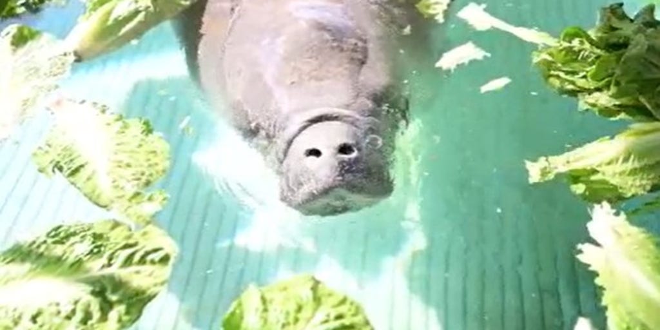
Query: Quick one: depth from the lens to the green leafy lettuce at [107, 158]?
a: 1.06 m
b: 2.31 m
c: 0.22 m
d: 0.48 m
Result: b
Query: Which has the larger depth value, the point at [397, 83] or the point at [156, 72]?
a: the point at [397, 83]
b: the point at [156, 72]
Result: b
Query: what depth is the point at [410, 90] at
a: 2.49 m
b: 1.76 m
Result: a
